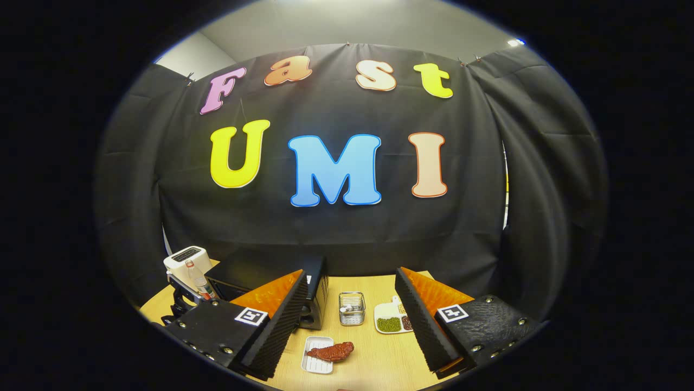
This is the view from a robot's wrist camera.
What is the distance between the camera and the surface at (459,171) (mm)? 578 mm
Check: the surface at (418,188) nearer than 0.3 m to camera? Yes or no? no
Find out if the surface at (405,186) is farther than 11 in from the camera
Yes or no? yes
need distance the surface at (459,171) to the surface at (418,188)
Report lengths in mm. 203 mm
